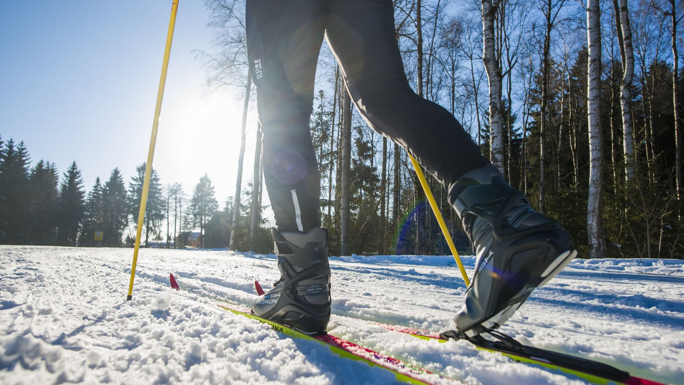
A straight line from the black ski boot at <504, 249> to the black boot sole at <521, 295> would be 85 millimeters long.
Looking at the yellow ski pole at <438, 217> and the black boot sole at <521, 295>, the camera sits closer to the black boot sole.
